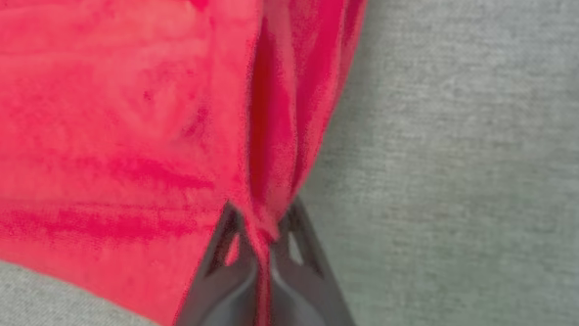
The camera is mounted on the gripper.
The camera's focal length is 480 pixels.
Along the camera's viewing axis, the spot at <5, 57> is 13.5 centimetres out.
From the lens, the spot at <393, 128> is about 12.3 centimetres away.
Measured from the camera, the spot at <337, 140> is 12.5 centimetres away.
The straight-line distance between the spot at <337, 140> and the spot at <383, 155> is 1.2 centimetres.
The spot at <337, 247> lies at a distance from the spot at <490, 132> of about 4.7 centimetres.
